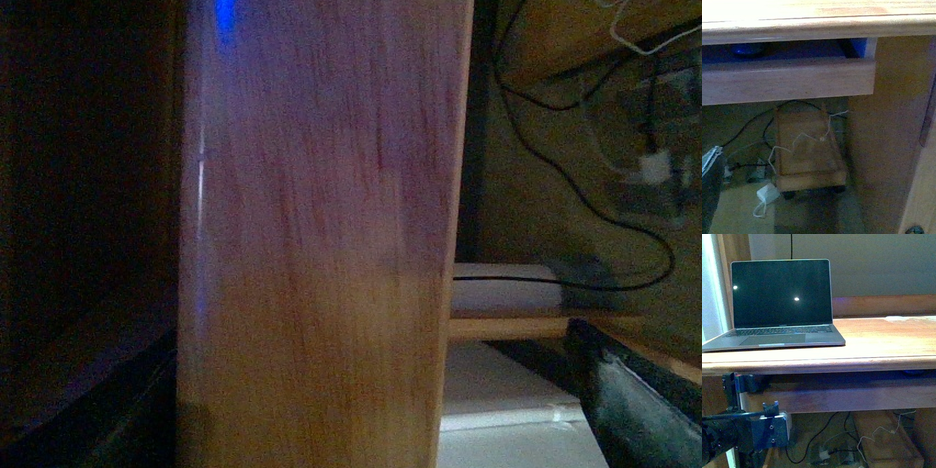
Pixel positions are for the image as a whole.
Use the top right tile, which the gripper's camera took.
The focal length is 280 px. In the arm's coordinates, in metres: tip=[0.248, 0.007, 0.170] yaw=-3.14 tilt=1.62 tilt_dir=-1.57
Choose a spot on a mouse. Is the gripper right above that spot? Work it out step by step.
Mouse: at (747, 49)
Spot straight below the gripper: (833, 200)
Offset right in the picture: about -0.091 m
Offset up in the picture: about 0.260 m
Picture right, in the arm's axes = (cos(yaw), sin(yaw)) = (cos(-3.14), sin(-3.14)) = (-1.000, -0.002)
Picture up, in the arm's axes = (-sin(yaw), cos(yaw)) = (0.002, -1.000)
Move = offset right * picture right + offset up * picture up = -0.091 * (-1.000, -0.002) + 0.260 * (0.002, -1.000) = (0.092, -0.260) m
New position = tip + move = (0.248, 0.007) + (0.092, -0.260) = (0.340, -0.253) m
Distance to move = sqrt(0.092^2 + (-0.260)^2) = 0.276 m
Lined up (within 0.02 m)? 0.276 >= 0.02, so no
